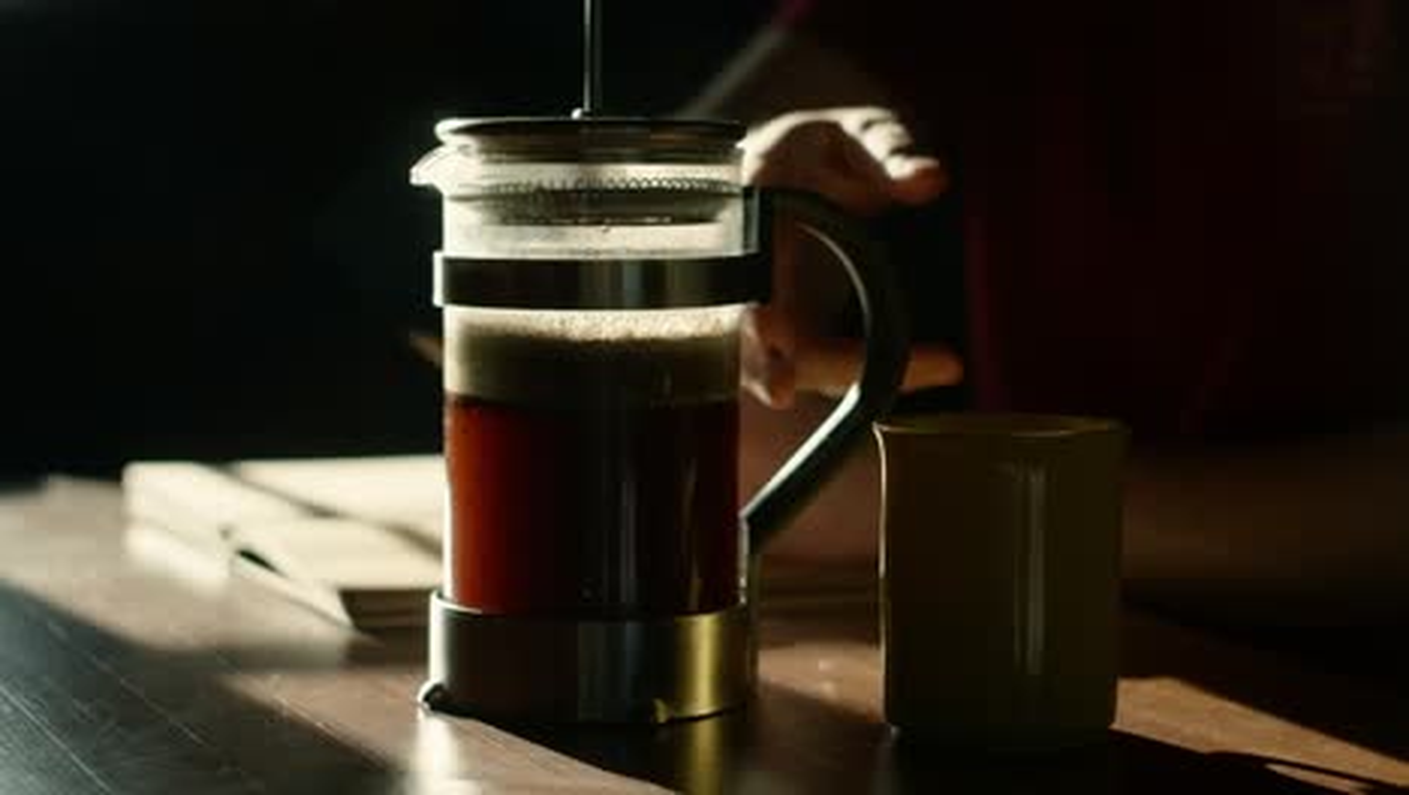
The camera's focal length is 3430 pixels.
**Question:** What's the depth of point 543,609 in this frame? Round it.
**Answer:** approximately 106 centimeters

**Question:** Now determine: the olive green mug @ 1001,576 or the open book page @ 308,528, which is farther from the camera?
**Answer:** the open book page

**Question:** What is the distance between the camera and the black handle of french press @ 874,362? Round it.
**Answer:** approximately 109 centimeters

**Question:** Estimate the true distance between the glass carafe of french press @ 612,414 and the open book page @ 308,528. Round it.
**Answer:** approximately 34 centimeters

**Question:** How far into the scene is the metal lid of french press @ 591,140, counting from the camera? Round it.
**Answer:** approximately 105 centimeters

**Question:** Distance of the chrome band on carafe @ 600,281 relative to point 979,570? Round it.
**Answer:** approximately 15 centimeters

**Question:** Tell me the distance from the viewpoint to the glass carafe of french press @ 612,414. Round it.
**Answer:** approximately 105 centimeters

